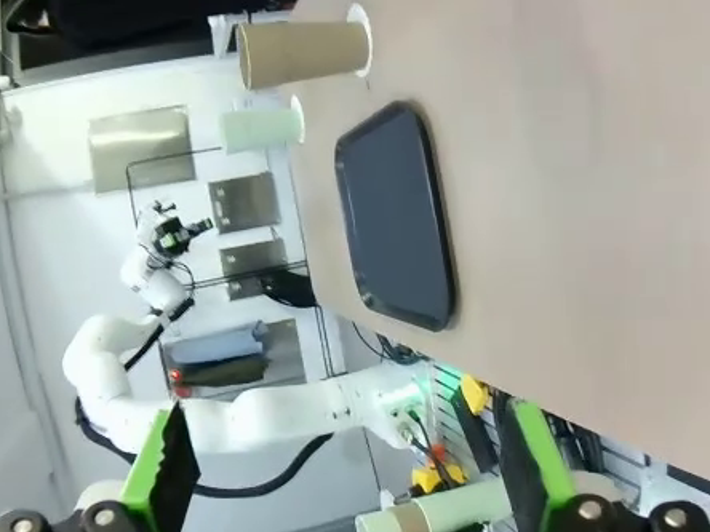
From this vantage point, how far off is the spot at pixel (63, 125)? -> 407 cm
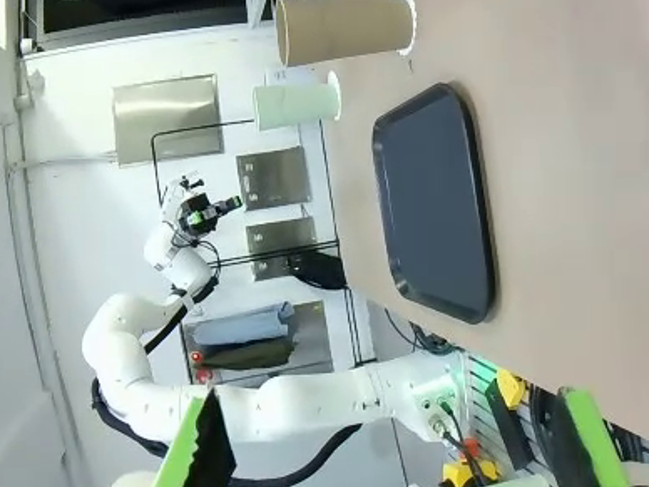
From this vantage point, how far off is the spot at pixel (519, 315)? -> 56 cm
